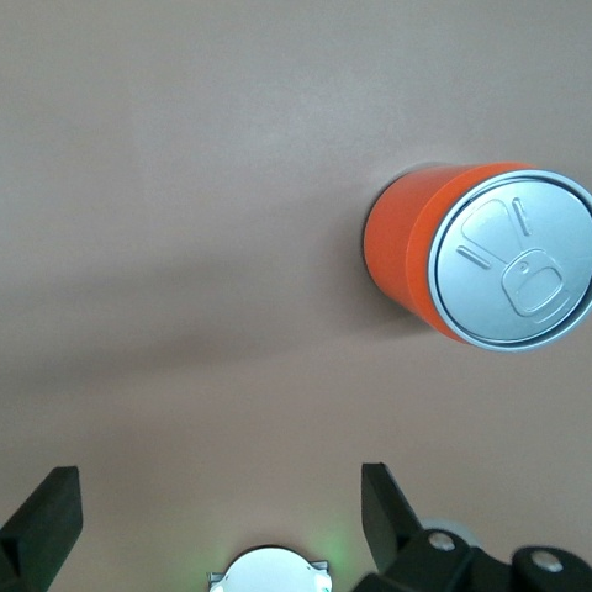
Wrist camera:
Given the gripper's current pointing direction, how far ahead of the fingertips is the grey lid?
0.268 m.
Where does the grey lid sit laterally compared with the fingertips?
Right 0.252 m.
